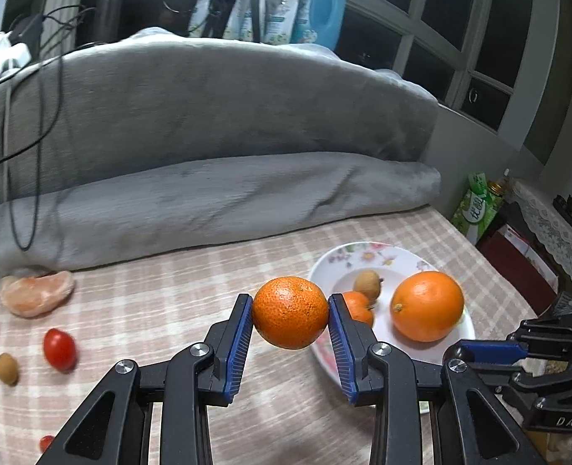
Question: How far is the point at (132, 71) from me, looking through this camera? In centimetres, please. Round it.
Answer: 16 cm

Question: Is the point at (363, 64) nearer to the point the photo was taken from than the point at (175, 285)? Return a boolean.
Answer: false

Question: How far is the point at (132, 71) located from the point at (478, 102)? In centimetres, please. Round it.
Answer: 211 cm

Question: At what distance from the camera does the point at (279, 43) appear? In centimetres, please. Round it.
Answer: 52 cm

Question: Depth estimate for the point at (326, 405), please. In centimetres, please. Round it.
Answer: 16 cm

